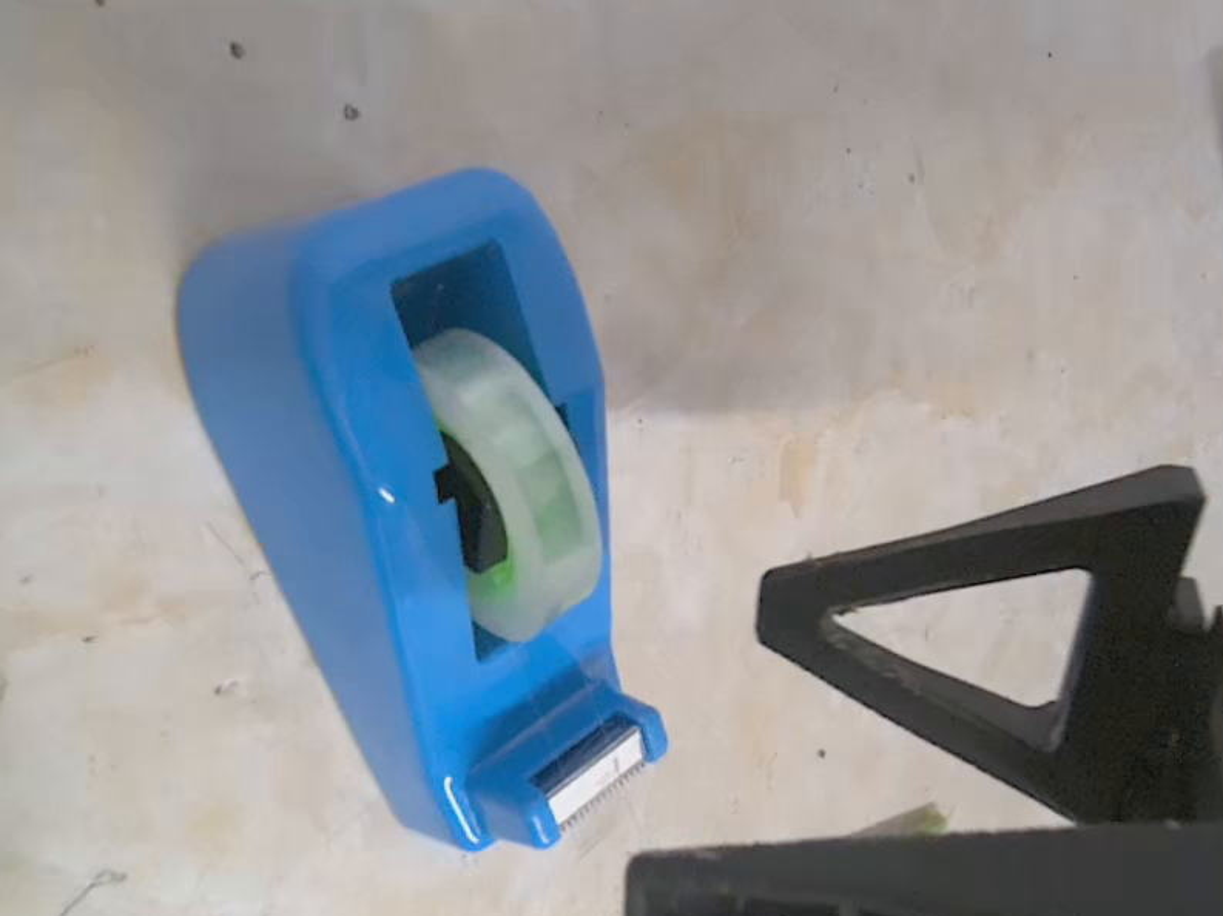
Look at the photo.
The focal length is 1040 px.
The camera's distance to the blue dispenser at (494,725) comes out to 7.4 in.
The length of the tape at (515,461) is about 1.8 in.
From where the picture was taken, the tape at (515,461) is about 6.4 in away.
